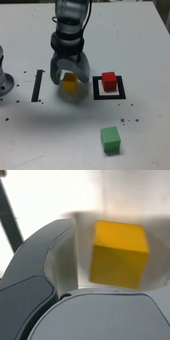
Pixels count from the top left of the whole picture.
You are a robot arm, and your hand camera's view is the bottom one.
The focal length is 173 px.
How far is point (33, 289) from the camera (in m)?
0.07
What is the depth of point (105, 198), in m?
0.15
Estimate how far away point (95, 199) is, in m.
0.15
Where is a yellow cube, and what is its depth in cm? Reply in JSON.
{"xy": [119, 253], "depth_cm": 12.6}
